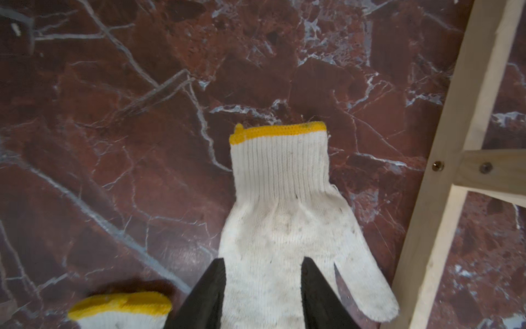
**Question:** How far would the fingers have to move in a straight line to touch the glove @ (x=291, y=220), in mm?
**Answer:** Approx. 50 millimetres.

